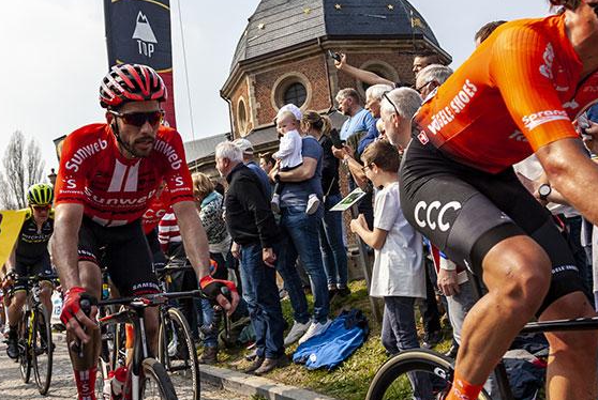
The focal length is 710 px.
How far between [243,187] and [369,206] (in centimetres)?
163

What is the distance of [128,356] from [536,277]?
2441mm

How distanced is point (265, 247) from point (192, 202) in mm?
3061

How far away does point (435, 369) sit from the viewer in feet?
9.61

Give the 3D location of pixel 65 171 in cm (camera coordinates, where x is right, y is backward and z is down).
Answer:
(-144, -435, -18)

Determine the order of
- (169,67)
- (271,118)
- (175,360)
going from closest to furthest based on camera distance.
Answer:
(175,360)
(169,67)
(271,118)

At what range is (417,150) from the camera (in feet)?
10.1

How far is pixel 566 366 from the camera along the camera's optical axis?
103 inches

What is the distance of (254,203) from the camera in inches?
297

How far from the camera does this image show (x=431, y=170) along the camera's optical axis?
9.73ft

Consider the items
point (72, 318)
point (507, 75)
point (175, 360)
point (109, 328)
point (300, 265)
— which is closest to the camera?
point (507, 75)

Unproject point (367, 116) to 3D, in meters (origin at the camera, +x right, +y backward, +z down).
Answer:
(0.78, -8.17, -0.97)

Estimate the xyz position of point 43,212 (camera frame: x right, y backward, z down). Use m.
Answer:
(-3.26, -8.98, 0.16)

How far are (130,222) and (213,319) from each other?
12.5 feet

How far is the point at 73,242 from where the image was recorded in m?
4.07

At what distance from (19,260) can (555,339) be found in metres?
8.47

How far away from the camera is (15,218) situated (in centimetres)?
196

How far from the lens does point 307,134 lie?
9.02 meters

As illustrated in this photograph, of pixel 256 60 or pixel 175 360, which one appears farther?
pixel 256 60

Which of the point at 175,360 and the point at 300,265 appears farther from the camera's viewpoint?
the point at 300,265

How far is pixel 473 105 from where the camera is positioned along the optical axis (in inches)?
108

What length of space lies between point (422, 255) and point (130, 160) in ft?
7.44

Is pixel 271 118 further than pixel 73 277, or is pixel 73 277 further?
pixel 271 118
